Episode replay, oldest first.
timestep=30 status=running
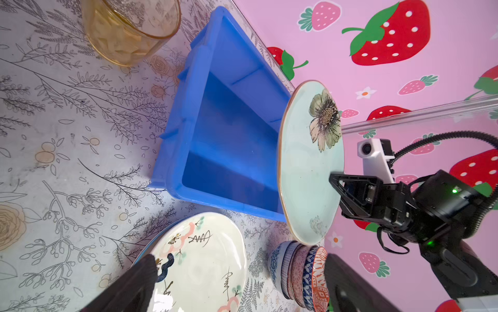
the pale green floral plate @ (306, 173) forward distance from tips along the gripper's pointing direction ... 5.8 inches.
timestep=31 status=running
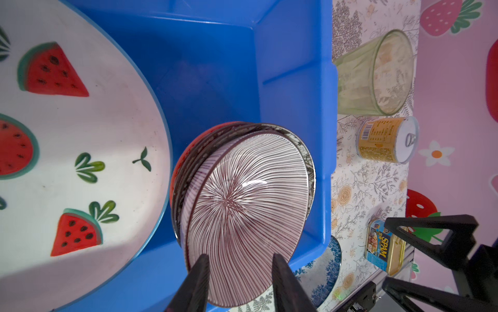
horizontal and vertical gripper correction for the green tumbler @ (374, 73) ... Right 6.0 inches, then up 3.3 inches.
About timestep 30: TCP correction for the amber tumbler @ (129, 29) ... Left 4.0 inches, then up 4.7 inches.
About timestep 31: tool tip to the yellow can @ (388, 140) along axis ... 8.1 inches.
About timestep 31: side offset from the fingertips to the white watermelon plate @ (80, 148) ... Left 4.6 inches.
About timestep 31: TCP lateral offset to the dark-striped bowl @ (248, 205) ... Right 0.3 inches.
